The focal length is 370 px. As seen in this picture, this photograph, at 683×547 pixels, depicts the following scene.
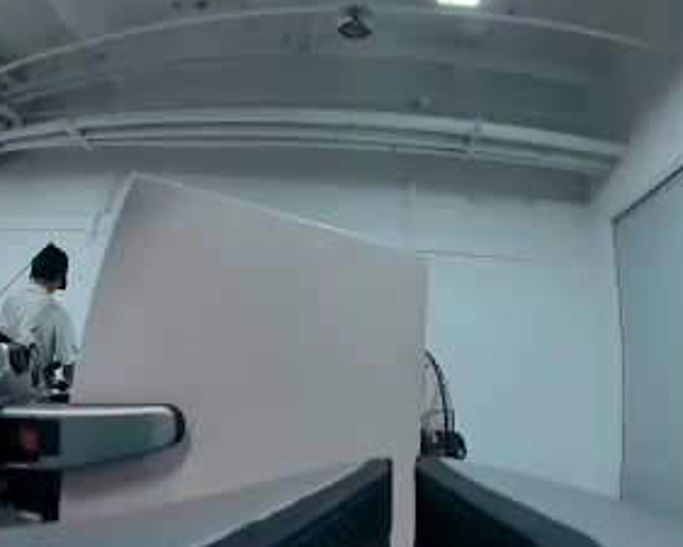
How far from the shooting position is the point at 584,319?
217.5 centimetres

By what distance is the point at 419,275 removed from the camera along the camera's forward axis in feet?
0.952

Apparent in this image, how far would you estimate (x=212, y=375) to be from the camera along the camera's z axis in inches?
9.13

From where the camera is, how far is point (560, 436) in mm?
1972

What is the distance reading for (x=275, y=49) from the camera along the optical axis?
2347 mm

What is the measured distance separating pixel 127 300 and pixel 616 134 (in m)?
2.891

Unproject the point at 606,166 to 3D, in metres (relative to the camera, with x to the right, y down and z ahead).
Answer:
(1.809, -0.747, 2.081)

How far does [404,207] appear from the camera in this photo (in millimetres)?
2619

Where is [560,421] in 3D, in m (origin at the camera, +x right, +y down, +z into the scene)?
(1.370, 0.969, 2.003)

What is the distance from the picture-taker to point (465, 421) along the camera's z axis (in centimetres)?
212.1

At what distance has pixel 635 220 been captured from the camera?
71.94 inches

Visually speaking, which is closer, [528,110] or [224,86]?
[528,110]

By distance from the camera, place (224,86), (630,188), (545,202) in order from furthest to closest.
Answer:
(224,86) > (545,202) > (630,188)

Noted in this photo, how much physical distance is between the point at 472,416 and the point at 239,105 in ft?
9.588

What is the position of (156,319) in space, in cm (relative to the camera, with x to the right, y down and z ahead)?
(-11.9, 2.9, 22.8)

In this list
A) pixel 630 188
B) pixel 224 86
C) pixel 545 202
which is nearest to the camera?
pixel 630 188

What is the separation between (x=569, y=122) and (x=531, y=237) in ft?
3.361

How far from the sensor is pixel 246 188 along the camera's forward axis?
2828 mm

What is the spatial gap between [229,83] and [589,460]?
3.955 m

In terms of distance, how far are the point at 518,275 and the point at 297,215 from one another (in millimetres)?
1650

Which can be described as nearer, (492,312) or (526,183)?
(492,312)

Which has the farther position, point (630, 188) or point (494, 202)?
point (494, 202)

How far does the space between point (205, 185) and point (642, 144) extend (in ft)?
10.348
